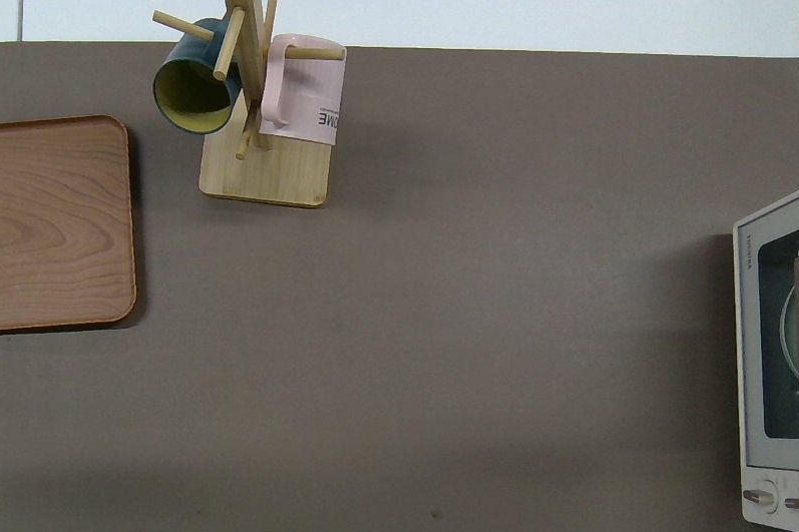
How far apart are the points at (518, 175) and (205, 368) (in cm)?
46.7
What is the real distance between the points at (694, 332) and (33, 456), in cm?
82.8
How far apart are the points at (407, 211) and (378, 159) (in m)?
0.077
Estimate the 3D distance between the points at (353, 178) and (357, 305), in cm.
16.4
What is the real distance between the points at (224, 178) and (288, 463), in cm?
36.4
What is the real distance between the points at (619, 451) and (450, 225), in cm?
34.9
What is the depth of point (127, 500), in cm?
83.8
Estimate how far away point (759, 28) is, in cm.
89.3
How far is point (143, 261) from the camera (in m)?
0.859
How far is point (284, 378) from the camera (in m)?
0.849
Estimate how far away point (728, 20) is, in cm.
89.1
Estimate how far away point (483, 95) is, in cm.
88.5
